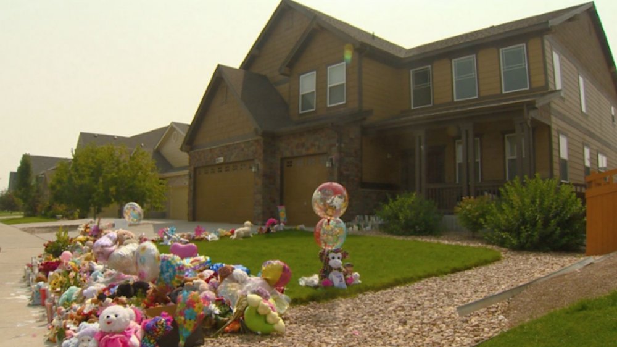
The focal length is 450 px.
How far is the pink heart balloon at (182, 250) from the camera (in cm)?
627.3
